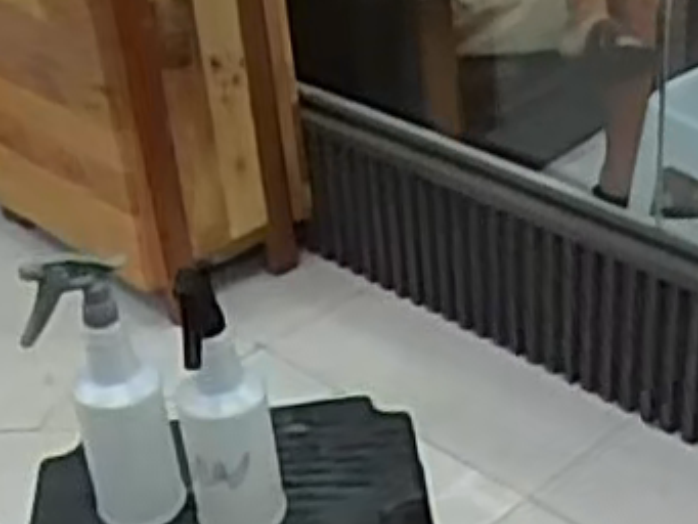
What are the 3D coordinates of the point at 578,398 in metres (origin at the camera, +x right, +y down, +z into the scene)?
(0.364, 0.217, 2.157)

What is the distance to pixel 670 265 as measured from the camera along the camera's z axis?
6.252 ft

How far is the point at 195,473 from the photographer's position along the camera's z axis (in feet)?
4.347

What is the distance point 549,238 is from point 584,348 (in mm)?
195

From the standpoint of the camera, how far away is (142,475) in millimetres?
1372

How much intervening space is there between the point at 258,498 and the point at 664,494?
32.39 inches

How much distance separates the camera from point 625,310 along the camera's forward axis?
6.576 feet

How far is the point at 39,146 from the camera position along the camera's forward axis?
243.4 centimetres

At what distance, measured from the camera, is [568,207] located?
211.0 cm

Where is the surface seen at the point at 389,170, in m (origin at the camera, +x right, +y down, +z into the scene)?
(0.067, -0.147, 2.222)

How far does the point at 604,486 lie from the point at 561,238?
1.223 ft

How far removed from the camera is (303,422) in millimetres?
1509

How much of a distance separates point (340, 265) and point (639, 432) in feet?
2.425

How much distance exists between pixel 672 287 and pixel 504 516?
40.5 cm

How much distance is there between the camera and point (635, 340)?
6.634ft

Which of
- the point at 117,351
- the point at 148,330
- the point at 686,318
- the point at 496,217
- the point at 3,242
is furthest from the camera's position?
the point at 3,242

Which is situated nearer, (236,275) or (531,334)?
(531,334)

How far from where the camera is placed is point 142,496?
4.522 feet

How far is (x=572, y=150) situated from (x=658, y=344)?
0.799m

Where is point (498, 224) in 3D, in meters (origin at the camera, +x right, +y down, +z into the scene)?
(0.232, -0.059, 2.129)

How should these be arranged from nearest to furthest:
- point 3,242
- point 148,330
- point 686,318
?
point 686,318 < point 148,330 < point 3,242

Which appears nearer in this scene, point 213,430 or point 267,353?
point 213,430

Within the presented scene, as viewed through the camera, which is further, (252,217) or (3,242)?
(3,242)
